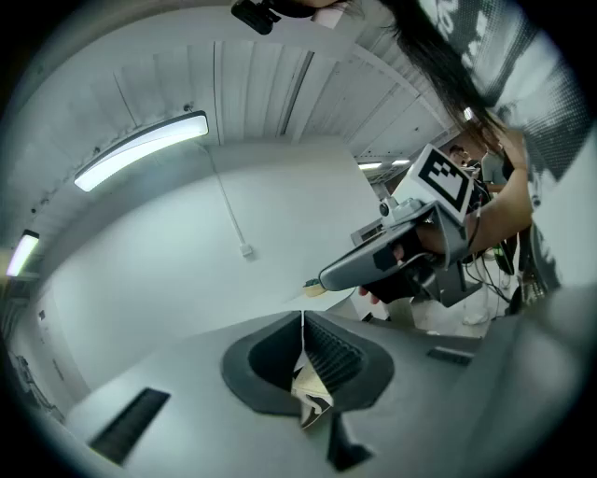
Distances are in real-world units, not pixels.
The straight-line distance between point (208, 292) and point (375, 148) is 4334 millimetres.
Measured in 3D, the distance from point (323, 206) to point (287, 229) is 515 millimetres.
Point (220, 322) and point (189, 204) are 1110 millimetres apart.
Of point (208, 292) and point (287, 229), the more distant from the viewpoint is point (287, 229).
